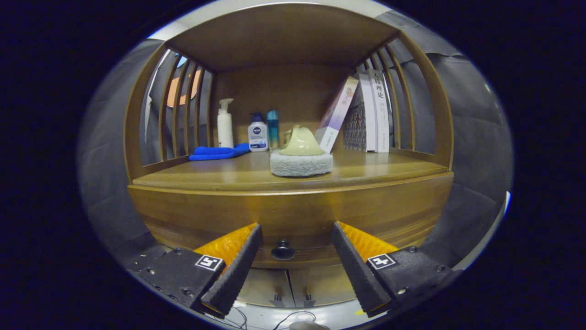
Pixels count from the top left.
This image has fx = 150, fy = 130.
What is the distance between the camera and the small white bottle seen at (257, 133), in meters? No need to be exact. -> 0.43
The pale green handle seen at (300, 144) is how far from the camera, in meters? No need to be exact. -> 0.16
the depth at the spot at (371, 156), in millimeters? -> 262
